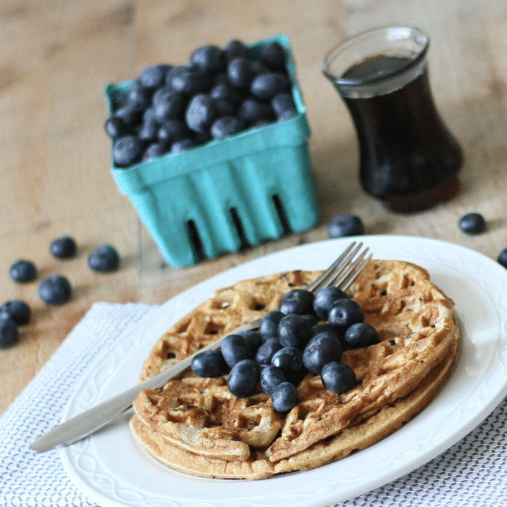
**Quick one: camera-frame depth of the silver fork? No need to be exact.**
Approximately 495 millimetres.

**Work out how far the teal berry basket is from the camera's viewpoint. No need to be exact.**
639 millimetres from the camera.

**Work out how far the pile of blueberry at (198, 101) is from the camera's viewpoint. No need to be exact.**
Roughly 625 millimetres from the viewpoint.

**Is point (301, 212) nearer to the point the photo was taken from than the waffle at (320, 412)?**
no

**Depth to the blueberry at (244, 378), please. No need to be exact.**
Its depth is about 470 millimetres.

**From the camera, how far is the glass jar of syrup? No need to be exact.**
Maybe 605 millimetres.

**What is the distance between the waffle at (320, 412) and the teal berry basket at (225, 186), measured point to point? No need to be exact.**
roughly 226 millimetres

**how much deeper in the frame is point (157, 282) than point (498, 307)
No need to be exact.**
179 millimetres more distance.

